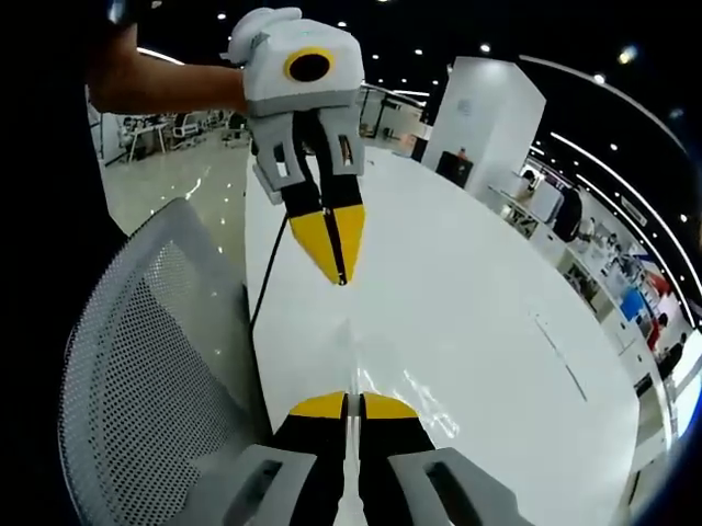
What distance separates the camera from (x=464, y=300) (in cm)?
41.1

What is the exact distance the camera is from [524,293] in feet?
1.669

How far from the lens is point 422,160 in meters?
2.820

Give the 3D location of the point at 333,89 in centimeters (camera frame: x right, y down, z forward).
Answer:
(-1.2, -12.4, 11.1)

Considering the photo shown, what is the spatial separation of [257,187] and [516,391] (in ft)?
2.442

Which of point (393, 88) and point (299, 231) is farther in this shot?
point (393, 88)

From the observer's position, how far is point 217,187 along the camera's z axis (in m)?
2.311

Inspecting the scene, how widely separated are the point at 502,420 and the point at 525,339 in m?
0.215

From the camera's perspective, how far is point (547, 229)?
1589 mm

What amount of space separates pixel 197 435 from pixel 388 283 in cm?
35.0

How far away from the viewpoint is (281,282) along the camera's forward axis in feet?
1.107

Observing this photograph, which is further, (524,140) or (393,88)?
(393,88)

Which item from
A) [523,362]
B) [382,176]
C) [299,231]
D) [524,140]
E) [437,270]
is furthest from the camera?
[524,140]

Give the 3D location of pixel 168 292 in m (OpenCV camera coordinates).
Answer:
(-0.187, 0.011, 0.182)

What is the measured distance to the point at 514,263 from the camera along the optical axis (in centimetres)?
63.2

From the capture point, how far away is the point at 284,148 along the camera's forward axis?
0.130m

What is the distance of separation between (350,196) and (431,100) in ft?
12.574
